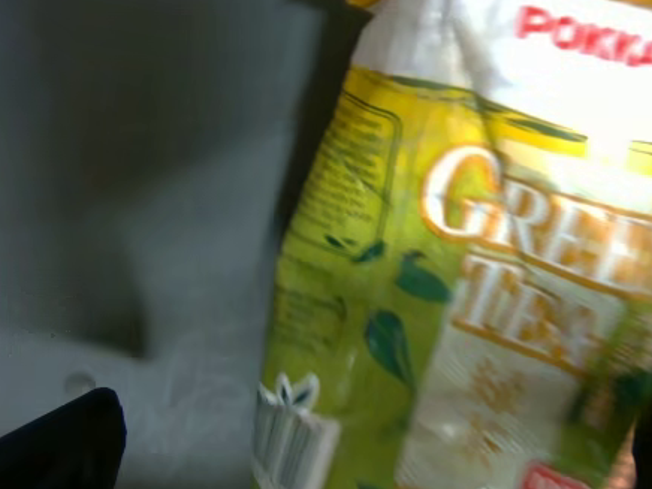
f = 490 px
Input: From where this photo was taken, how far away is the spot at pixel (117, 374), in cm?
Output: 11.7 cm
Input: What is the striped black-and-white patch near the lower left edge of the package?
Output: It is a barcode.
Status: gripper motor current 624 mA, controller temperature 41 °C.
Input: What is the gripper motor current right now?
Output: The gripper motor current is 624 mA.
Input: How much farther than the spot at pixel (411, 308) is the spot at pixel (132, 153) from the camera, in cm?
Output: 2.1 cm
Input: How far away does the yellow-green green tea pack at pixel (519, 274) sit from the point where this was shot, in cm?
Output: 7.8 cm
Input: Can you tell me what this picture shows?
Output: A close, slightly blurry view shows a crinkled yellow-green and white package of Pokka green tea on a grey surface, with dark gripper tips at the edges.
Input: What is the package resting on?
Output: The package is resting on a plain grey surface.
